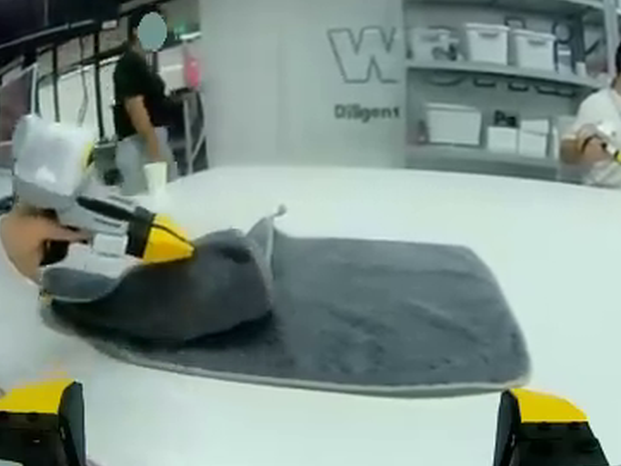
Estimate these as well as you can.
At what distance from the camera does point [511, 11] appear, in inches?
Close to 84.7 inches.

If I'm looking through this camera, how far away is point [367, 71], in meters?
It's about 2.671 meters away.

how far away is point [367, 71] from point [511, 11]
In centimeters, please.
Approximately 134.8 centimeters.

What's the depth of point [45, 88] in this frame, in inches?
Roughly 153.5 inches from the viewpoint.

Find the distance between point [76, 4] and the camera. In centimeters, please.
Around 52.1 centimeters.

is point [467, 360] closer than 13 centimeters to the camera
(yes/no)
no

